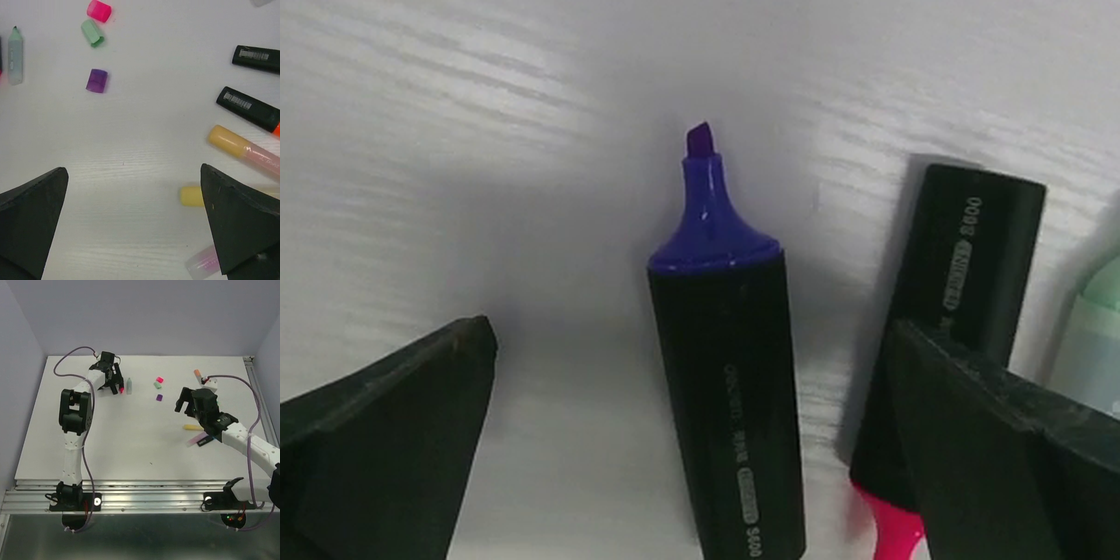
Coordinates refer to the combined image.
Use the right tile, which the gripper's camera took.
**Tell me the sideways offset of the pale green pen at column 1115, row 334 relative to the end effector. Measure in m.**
0.091 metres right.

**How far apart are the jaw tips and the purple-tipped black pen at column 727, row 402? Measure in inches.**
~0.6 inches.

